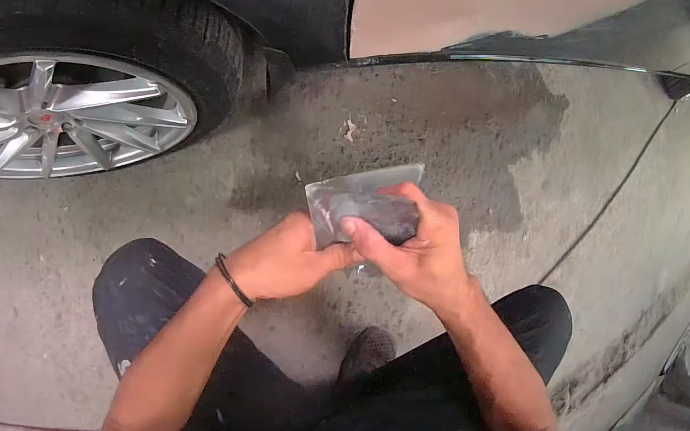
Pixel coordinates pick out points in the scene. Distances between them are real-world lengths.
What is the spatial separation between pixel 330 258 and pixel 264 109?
481 mm

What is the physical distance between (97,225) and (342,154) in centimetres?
57.2

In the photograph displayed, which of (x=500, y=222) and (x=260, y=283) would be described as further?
(x=500, y=222)

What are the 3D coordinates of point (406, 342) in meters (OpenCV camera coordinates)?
(0.143, 0.292, 0.736)

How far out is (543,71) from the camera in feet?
2.96

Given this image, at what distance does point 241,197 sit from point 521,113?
0.80m

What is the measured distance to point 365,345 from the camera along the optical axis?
709 mm

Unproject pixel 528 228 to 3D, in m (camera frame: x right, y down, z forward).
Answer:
(0.518, 0.043, 0.860)

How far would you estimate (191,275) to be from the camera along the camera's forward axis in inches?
14.77

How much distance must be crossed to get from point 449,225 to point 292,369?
55.1 centimetres

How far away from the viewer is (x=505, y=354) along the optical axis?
12.04 inches

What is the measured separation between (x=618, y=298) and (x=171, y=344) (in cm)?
145.7

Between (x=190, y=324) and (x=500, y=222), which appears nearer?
(x=190, y=324)

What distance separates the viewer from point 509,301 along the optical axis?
0.42 m

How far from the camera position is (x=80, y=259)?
0.59 m

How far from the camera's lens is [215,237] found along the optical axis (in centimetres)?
66.6

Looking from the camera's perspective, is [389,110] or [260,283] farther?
[389,110]

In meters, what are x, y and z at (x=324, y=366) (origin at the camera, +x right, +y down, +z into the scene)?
(-0.039, 0.329, 0.691)

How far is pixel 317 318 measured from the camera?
702mm

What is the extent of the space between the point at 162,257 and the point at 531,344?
0.48 metres

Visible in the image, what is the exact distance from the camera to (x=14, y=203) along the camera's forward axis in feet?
1.72
